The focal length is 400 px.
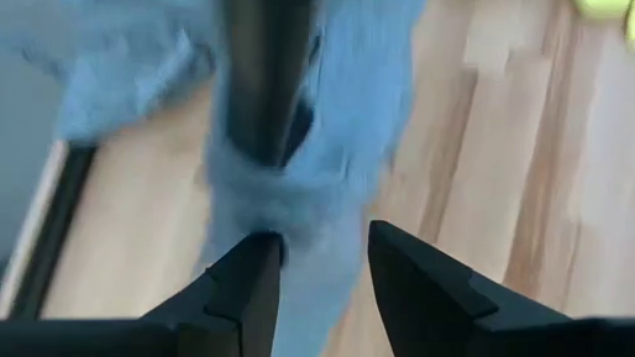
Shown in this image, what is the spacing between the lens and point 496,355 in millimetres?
55

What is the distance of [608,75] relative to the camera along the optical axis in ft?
1.360

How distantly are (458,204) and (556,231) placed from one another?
0.097m

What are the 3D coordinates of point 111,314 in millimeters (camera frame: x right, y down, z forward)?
(-194, 128, 365)

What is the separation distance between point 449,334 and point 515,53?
416 millimetres

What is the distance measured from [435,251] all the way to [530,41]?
1.335 feet

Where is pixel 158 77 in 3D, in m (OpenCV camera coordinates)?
(-0.145, -0.092, 0.353)

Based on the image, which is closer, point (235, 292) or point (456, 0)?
point (235, 292)

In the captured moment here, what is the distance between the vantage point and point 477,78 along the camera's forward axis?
1.333 ft

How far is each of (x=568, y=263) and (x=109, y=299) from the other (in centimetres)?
43.7

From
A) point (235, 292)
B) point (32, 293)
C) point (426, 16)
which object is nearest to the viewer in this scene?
point (235, 292)

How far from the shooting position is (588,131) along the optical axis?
0.408m

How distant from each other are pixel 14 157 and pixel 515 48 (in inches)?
52.30

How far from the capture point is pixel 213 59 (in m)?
0.365

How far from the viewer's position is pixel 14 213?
3.664 ft

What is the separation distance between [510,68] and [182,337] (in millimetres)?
444

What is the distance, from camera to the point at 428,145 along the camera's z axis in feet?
1.302

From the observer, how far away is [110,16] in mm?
354

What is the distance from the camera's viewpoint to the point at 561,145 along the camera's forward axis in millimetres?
405

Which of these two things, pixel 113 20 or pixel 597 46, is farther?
pixel 597 46

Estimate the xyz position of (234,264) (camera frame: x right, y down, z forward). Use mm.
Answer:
(-16, 17, 77)

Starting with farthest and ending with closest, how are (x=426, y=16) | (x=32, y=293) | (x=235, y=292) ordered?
(x=426, y=16) > (x=32, y=293) > (x=235, y=292)

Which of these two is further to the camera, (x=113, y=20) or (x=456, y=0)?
(x=456, y=0)
